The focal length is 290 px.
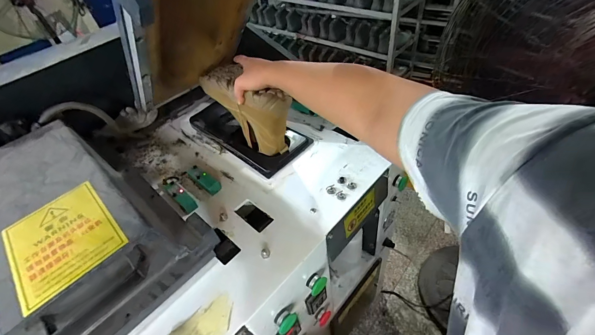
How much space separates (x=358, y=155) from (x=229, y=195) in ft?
0.95

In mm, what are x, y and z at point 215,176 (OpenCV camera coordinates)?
(-184, 20, 642)

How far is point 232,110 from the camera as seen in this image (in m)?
0.67

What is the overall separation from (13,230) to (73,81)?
0.53m

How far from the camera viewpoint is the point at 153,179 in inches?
26.53

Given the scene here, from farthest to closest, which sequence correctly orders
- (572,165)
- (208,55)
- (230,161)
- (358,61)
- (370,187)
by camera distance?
(358,61)
(208,55)
(230,161)
(370,187)
(572,165)

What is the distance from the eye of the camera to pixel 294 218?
0.54 m

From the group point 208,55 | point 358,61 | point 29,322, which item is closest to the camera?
point 29,322

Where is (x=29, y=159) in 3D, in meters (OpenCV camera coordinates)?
(-0.505, -0.015, 0.543)

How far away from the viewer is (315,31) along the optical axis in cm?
199.2

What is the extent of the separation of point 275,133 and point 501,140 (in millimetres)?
454

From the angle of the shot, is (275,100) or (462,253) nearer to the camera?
(462,253)

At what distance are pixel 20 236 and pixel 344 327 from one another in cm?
114.4

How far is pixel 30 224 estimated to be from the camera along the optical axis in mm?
428

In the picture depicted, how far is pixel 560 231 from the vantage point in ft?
0.61

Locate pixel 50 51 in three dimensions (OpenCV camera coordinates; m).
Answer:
(-0.596, -0.279, 0.695)

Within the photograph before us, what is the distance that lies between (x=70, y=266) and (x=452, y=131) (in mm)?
478

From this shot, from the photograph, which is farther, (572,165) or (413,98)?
(413,98)

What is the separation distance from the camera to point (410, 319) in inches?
47.98

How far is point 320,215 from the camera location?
1.772 feet

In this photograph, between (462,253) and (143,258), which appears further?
(143,258)

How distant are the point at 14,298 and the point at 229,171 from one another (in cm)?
38.6

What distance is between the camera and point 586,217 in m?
0.18
